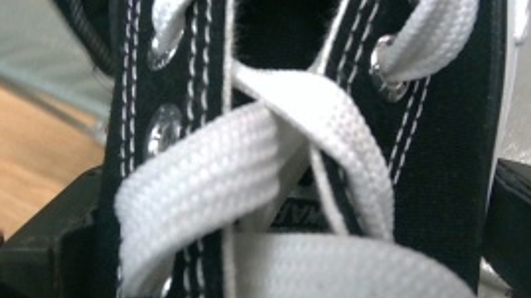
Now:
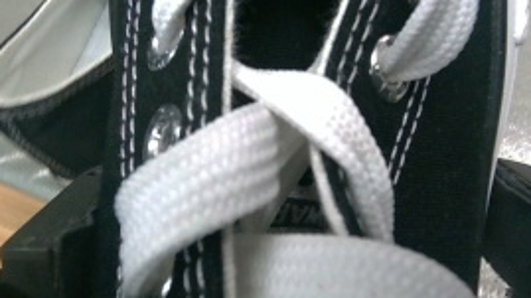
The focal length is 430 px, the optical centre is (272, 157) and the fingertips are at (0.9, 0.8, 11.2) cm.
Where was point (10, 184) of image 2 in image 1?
[51, 95]
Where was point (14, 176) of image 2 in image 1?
[56, 86]
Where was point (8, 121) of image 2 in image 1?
out of view
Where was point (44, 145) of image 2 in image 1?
[102, 29]
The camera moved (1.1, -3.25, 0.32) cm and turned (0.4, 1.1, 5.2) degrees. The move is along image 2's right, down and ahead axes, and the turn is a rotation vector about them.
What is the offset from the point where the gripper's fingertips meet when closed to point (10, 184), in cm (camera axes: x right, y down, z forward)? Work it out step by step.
Same point in image 1: (51, 95)
Lens distortion: small
With the camera's turn undone = (51, 95) rotated by (-0.4, -1.1, -5.2) degrees = (36, 118)
Shift in y = 118 - 184 = -66 px
Pixels from centre = 118 - 157 = -39 px
Depth = (focal length · move down - pixels from centre · move ahead) / shift = (430 · (-3.25) - (-39) · 0.32) / (-66) = (-1397.5 - (-12.48)) / (-66) = -1385.02 / (-66) = 21.0 cm
Right of the camera ≈ -12.9 cm
Down from the camera ≈ 1.4 cm
From the fingertips = (right, down, depth) - fingertips = (-12.9, 1.4, 21.0) - (0.9, 0.8, 11.2) = (-13.8, 0.6, 9.8) cm
Would closing now pinch that exact spot? no
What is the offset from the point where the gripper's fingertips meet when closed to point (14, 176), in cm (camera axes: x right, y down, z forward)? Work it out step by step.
Same point in image 1: (56, 86)
Lens distortion: small
With the camera's turn undone = (56, 86) rotated by (-0.4, -1.1, -5.2) degrees = (40, 109)
Shift in y = 109 - 176 = -67 px
Pixels from centre = 109 - 157 = -48 px
Depth = (focal length · move down - pixels from centre · move ahead) / shift = (430 · (-3.25) - (-48) · 0.32) / (-67) = (-1397.5 - (-15.36)) / (-67) = -1382.14 / (-67) = 20.6 cm
Right of the camera = (x - centre x) · depth / focal length = (14 - 272) · 20.6 / 430 = -12.4 cm
Down from the camera = (y - centre y) · depth / focal length = (176 - 157) · 20.6 / 430 = 0.9 cm
From the fingertips = (right, down, depth) - fingertips = (-12.4, 0.9, 20.6) - (0.9, 0.8, 11.2) = (-13.3, 0.1, 9.4) cm
Would closing now pinch that exact spot? no
